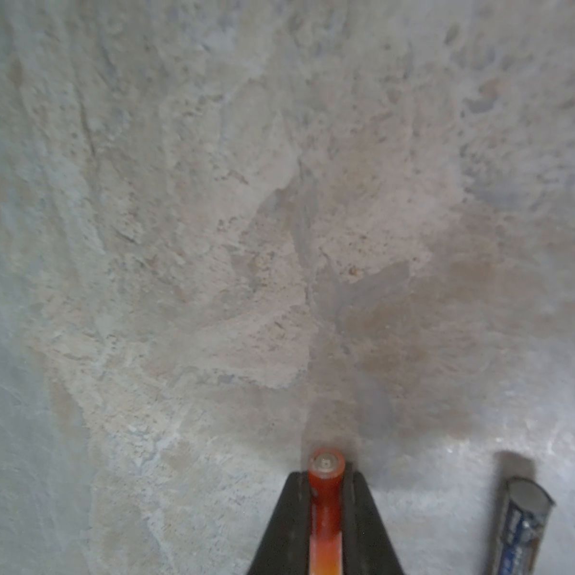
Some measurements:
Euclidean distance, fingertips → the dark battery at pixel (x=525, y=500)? 5.1 cm.
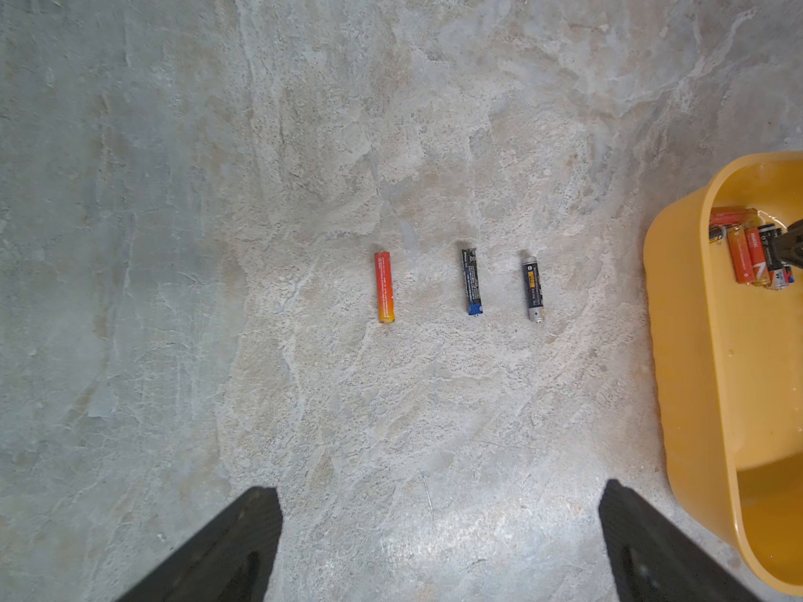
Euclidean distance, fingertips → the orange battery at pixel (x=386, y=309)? 14.4 cm.
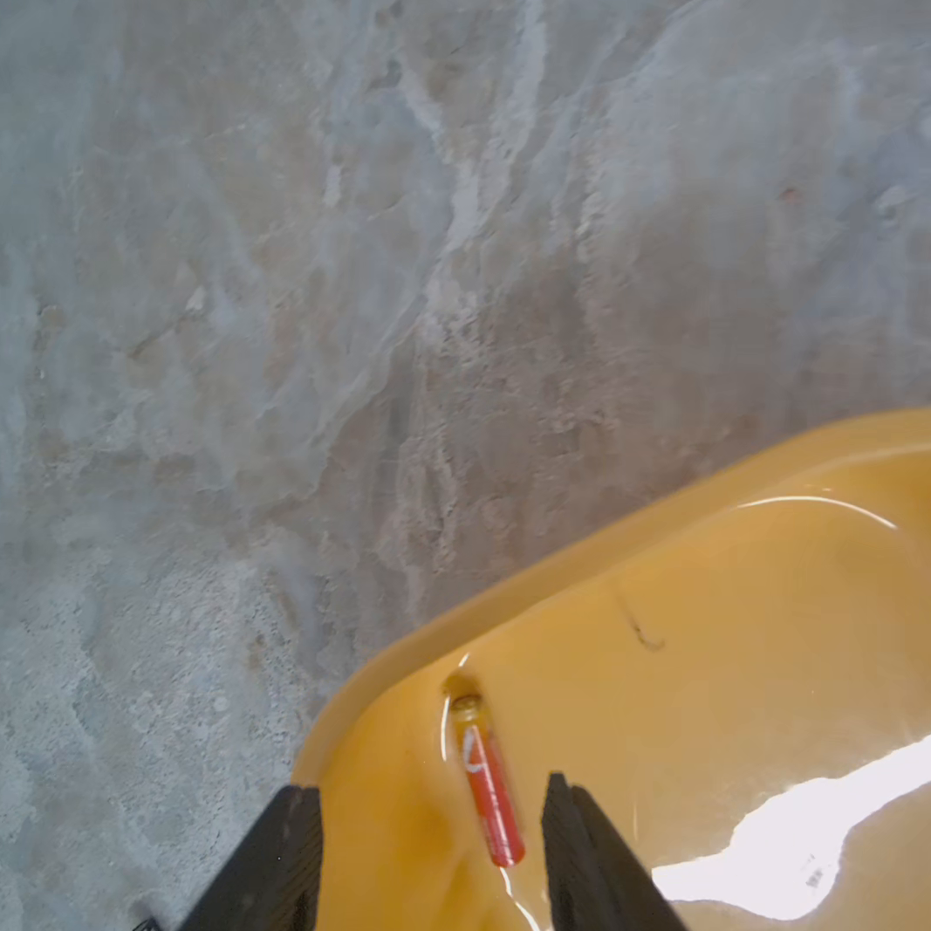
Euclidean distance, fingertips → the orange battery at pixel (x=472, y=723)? 6.6 cm.
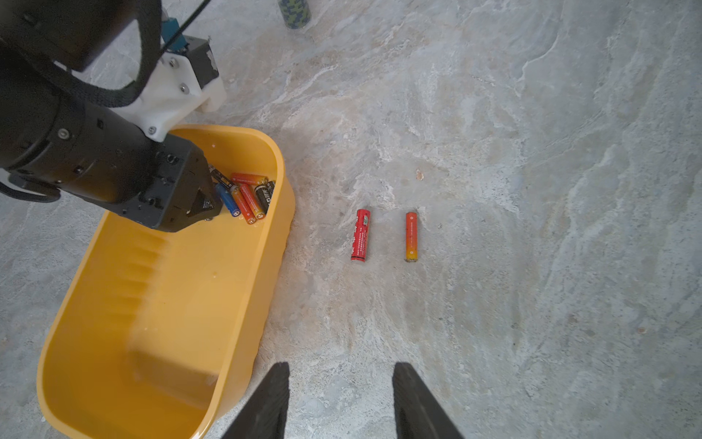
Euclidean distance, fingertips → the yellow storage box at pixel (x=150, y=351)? 25.8 cm.
